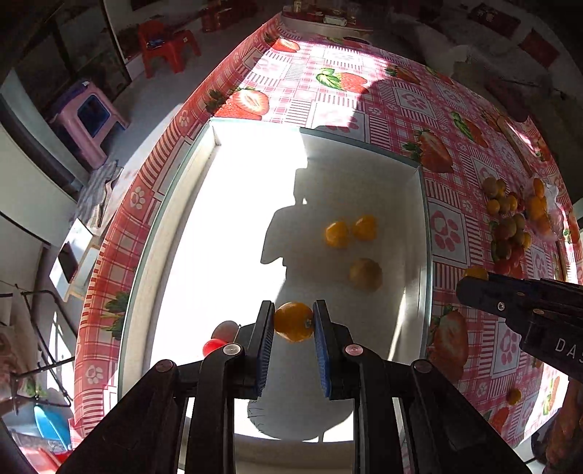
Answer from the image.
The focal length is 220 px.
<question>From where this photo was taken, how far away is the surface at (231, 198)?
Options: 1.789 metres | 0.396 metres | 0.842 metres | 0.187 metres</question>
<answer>0.187 metres</answer>
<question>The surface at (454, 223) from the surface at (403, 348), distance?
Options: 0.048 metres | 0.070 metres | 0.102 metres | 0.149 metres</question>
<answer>0.149 metres</answer>
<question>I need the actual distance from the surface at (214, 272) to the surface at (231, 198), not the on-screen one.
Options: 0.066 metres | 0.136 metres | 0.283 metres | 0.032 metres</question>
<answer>0.066 metres</answer>
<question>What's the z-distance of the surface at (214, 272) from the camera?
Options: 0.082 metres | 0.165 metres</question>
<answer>0.165 metres</answer>
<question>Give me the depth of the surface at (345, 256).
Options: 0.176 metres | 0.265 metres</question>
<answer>0.176 metres</answer>
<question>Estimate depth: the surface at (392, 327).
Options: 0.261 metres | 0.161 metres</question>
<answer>0.161 metres</answer>
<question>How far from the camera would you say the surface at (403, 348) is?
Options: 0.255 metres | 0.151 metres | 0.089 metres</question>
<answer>0.151 metres</answer>
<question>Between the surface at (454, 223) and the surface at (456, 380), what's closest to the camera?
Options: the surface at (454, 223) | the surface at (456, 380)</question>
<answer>the surface at (456, 380)</answer>
